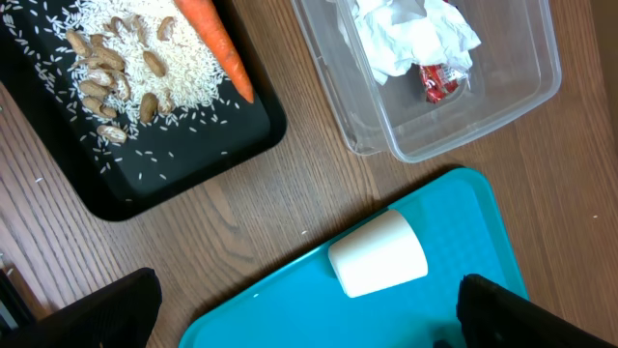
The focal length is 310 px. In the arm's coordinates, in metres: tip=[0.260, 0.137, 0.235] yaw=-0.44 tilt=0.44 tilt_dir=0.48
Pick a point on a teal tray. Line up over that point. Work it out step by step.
Teal tray: at (294, 310)
Spot straight below the gripper: (243, 182)
Offset right in the image ≈ 0.056 m
Offset up in the image ≈ -0.150 m
Image right, in the arm's axes = (cos(yaw), sin(yaw)) = (cos(-0.44), sin(-0.44)) = (0.905, -0.426)
Image up, in the arm's axes = (-sin(yaw), cos(yaw)) = (0.426, 0.905)
Move = offset right · image right + offset up · image up = 0.056 · (0.905, -0.426) + (-0.150) · (0.426, 0.905) = (-0.013, -0.160) m
Target = tip + move = (0.260, 0.137) + (-0.013, -0.160) = (0.247, -0.023) m
Length of the move = √((-0.013)² + (-0.160)²) = 0.161 m
Lined up before the move (within 0.02 m)? 0.161 ≥ 0.02, so no
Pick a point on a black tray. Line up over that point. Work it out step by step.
Black tray: at (210, 150)
Spot straight below the gripper: (243, 182)
Offset right in the image ≈ -0.032 m
Offset up in the image ≈ 0.033 m
Image right, in the arm's axes = (cos(yaw), sin(yaw)) = (cos(-0.44), sin(-0.44)) = (0.905, -0.426)
Image up, in the arm's axes = (-sin(yaw), cos(yaw)) = (0.426, 0.905)
Move = offset right · image right + offset up · image up = -0.032 · (0.905, -0.426) + 0.033 · (0.426, 0.905) = (-0.015, 0.043) m
Target = tip + move = (0.260, 0.137) + (-0.015, 0.043) = (0.245, 0.180) m
Length of the move = √((-0.015)² + 0.043²) = 0.046 m
Lined up before the move (within 0.02 m)? 0.046 ≥ 0.02, so no
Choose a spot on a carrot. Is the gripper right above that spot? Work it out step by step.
Carrot: at (209, 34)
Spot straight below the gripper: (243, 182)
Offset right in the image ≈ -0.033 m
Offset up in the image ≈ 0.137 m
Image right, in the arm's axes = (cos(yaw), sin(yaw)) = (cos(-0.44), sin(-0.44)) = (0.905, -0.426)
Image up, in the arm's axes = (-sin(yaw), cos(yaw)) = (0.426, 0.905)
Move = offset right · image right + offset up · image up = -0.033 · (0.905, -0.426) + 0.137 · (0.426, 0.905) = (0.028, 0.138) m
Target = tip + move = (0.260, 0.137) + (0.028, 0.138) = (0.288, 0.275) m
Length of the move = √(0.028² + 0.138²) = 0.141 m
Lined up (within 0.02 m)? 0.141 ≥ 0.02, so no
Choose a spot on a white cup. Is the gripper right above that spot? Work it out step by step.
White cup: at (377, 256)
Spot straight below the gripper: (243, 182)
Offset right in the image ≈ 0.128 m
Offset up in the image ≈ -0.071 m
Image right, in the arm's axes = (cos(yaw), sin(yaw)) = (cos(-0.44), sin(-0.44)) = (0.905, -0.426)
Image up, in the arm's axes = (-sin(yaw), cos(yaw)) = (0.426, 0.905)
Move = offset right · image right + offset up · image up = 0.128 · (0.905, -0.426) + (-0.071) · (0.426, 0.905) = (0.086, -0.119) m
Target = tip + move = (0.260, 0.137) + (0.086, -0.119) = (0.346, 0.018) m
Length of the move = √(0.086² + (-0.119)²) = 0.147 m
Lined up (within 0.02 m)? 0.147 ≥ 0.02, so no
